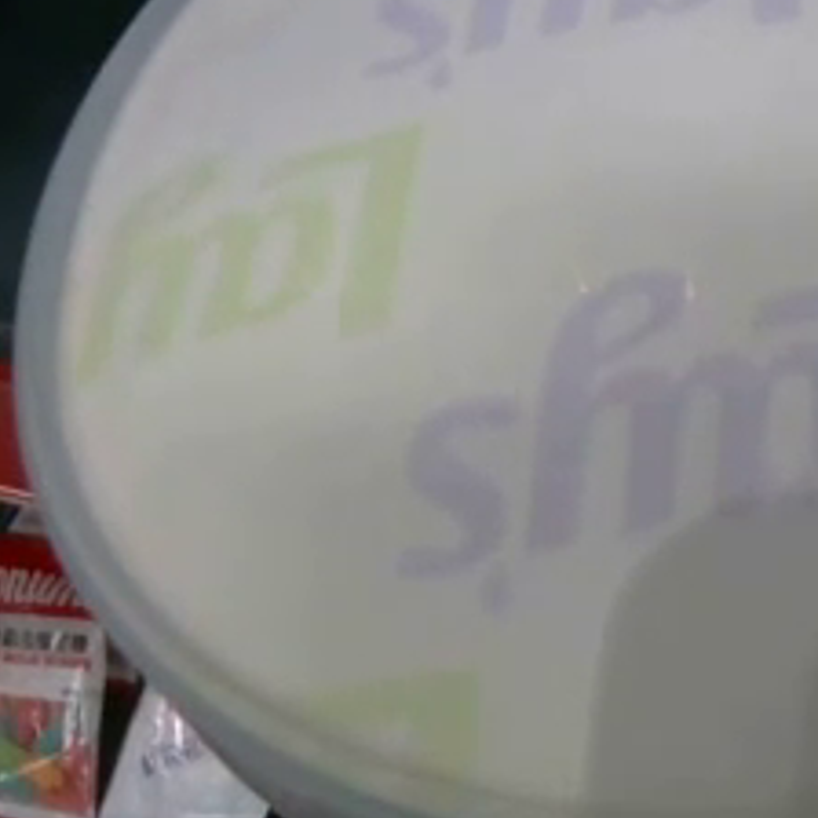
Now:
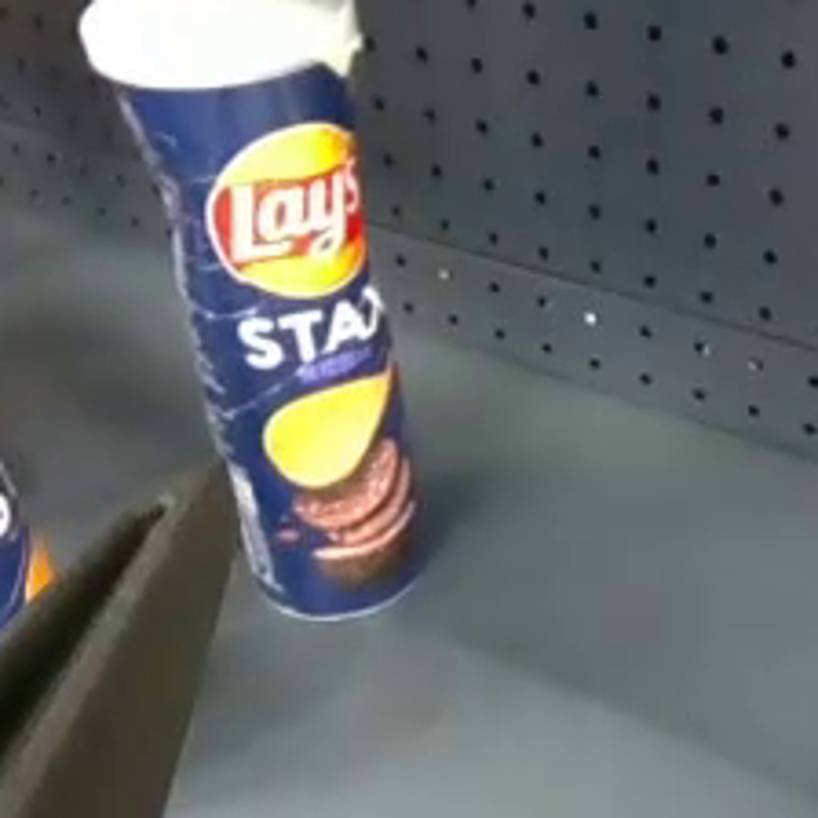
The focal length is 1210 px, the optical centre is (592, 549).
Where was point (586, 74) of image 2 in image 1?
out of view
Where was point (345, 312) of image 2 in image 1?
out of view
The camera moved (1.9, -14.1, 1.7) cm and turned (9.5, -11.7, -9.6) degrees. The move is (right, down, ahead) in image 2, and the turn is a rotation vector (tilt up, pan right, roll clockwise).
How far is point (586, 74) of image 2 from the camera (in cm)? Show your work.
Same point in image 1: out of view, so can't triangulate
Estimated depth ~ 43.7 cm
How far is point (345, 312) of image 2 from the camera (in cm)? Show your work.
Same point in image 1: out of view, so can't triangulate
Estimated depth ~ 35.0 cm
